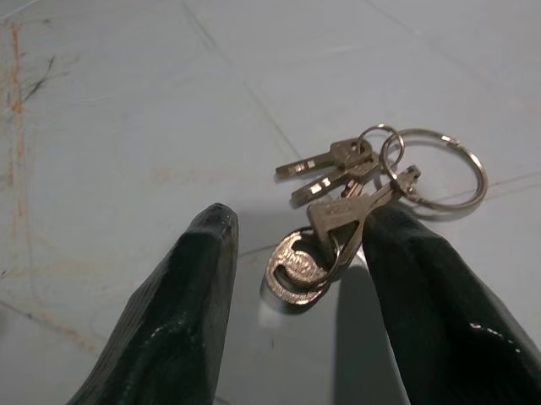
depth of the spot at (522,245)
11.2 cm
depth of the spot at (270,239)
11.7 cm
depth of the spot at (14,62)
19.7 cm
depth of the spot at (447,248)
7.2 cm
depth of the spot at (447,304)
6.2 cm
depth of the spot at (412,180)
12.7 cm
